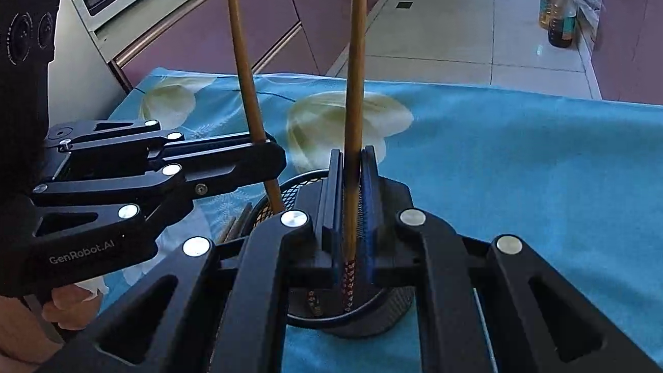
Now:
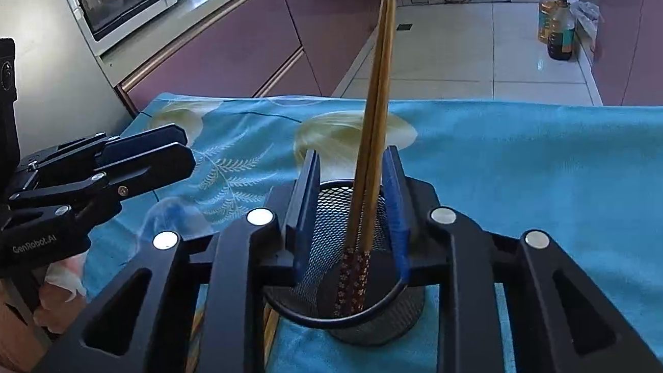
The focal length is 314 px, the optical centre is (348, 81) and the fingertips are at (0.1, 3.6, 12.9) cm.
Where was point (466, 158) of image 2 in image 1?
[462, 145]
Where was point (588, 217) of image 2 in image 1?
[581, 215]
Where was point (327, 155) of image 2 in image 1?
[321, 135]
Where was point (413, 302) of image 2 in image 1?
[401, 297]
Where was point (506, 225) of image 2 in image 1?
[499, 218]
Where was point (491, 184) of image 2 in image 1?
[486, 173]
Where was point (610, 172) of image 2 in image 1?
[607, 171]
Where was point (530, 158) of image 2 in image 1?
[527, 149]
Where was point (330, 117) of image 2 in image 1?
[325, 97]
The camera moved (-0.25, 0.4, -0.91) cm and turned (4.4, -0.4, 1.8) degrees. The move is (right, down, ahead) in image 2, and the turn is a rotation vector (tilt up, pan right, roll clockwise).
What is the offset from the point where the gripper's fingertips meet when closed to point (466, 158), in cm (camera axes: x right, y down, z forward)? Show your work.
In image 1: (462, 145)
Lens distortion: too large to triangulate
Depth by eye: about 26.5 cm
Right of the camera: about 10.7 cm
Down from the camera: about 7.0 cm
Offset = (right, down, depth) - fingertips = (10.7, 7.0, 26.5) - (0.1, 3.6, 12.9) = (10.6, 3.4, 13.6) cm
Between the fingers? no
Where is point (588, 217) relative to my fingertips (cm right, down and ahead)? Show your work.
In image 1: (581, 215)
Lens distortion: too large to triangulate
Depth by eye: about 17.7 cm
Right of the camera: about 19.1 cm
Down from the camera: about 10.8 cm
Offset = (right, down, depth) - fingertips = (19.1, 10.8, 17.7) - (0.1, 3.6, 12.9) = (19.0, 7.2, 4.8) cm
Between the fingers? no
